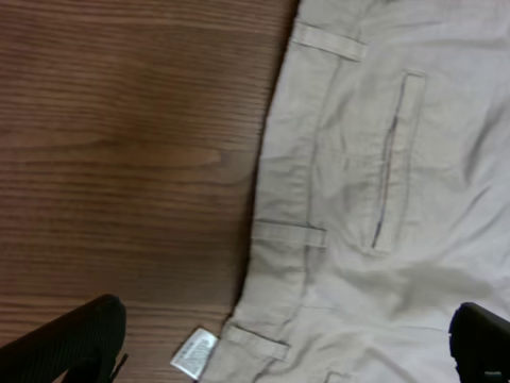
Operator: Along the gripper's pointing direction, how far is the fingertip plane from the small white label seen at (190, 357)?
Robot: 0.120 m
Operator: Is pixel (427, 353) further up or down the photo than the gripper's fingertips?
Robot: down
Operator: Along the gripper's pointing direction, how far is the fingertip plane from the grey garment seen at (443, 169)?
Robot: 0.199 m
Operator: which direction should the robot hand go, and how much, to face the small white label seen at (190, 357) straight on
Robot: 0.080 m left, 0.170 m down
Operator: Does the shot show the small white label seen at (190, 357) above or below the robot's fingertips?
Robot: below
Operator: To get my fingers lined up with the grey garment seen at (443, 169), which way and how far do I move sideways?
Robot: 0.130 m right
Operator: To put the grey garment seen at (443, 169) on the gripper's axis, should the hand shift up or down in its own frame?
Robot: down
